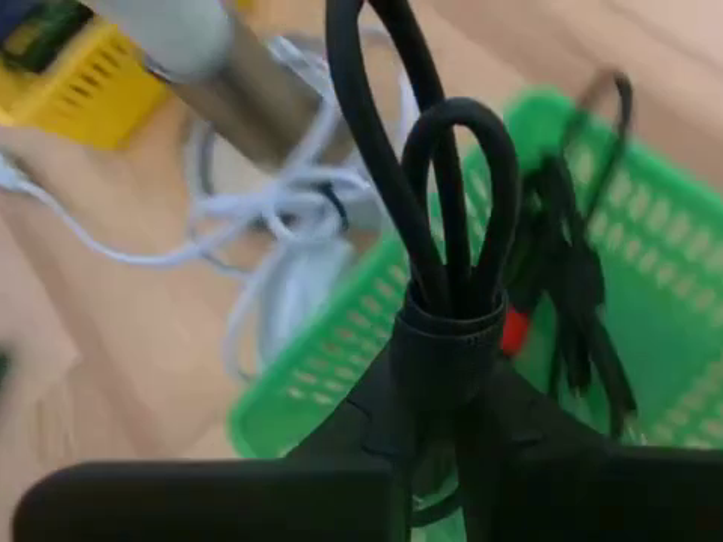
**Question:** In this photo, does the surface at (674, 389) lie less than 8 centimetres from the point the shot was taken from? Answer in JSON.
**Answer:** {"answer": false}

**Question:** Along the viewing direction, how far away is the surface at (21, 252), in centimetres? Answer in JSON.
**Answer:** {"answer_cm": 28.6}

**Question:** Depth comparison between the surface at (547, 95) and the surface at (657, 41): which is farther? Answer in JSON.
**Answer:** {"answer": "surface at (657, 41)"}

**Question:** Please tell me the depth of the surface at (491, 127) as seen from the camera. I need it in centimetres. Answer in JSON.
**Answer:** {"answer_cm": 6.8}

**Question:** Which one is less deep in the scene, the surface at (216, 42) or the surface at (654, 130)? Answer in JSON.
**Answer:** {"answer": "surface at (216, 42)"}

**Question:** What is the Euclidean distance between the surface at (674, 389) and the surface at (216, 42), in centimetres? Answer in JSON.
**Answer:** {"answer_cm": 19.7}

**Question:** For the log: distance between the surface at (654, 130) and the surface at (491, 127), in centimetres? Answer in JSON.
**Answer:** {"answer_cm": 16.6}

